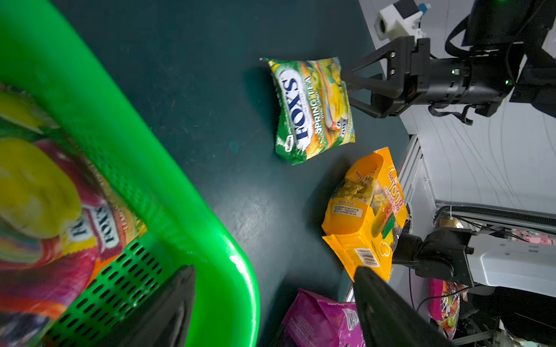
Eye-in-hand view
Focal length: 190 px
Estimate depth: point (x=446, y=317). 0.585 meters
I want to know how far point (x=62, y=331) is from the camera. 0.143 meters
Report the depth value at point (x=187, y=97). 0.192 meters
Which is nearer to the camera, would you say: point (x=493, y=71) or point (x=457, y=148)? point (x=493, y=71)
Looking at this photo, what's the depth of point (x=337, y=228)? 0.284 meters
